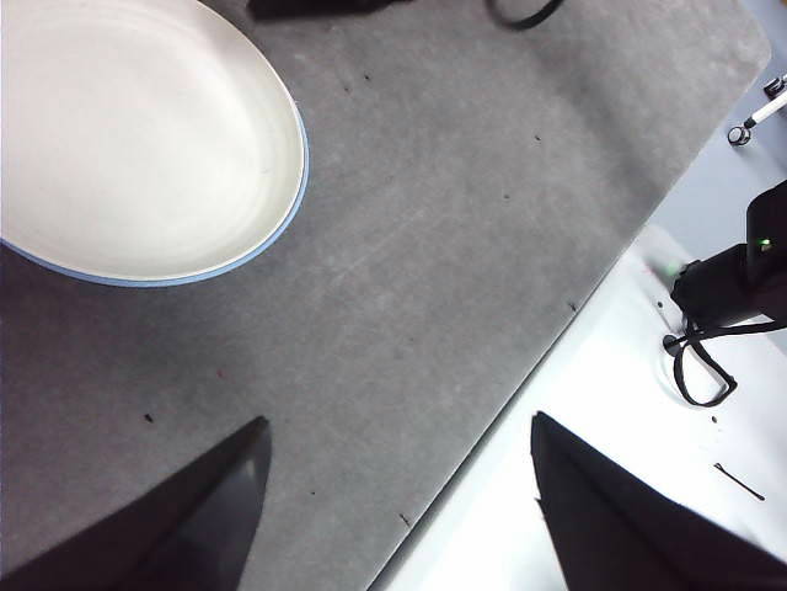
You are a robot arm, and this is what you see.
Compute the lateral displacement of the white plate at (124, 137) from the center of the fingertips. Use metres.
0.167 m to the left
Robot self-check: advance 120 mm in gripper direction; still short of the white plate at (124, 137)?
yes
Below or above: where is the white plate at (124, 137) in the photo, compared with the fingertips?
above
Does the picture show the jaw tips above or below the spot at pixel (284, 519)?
above
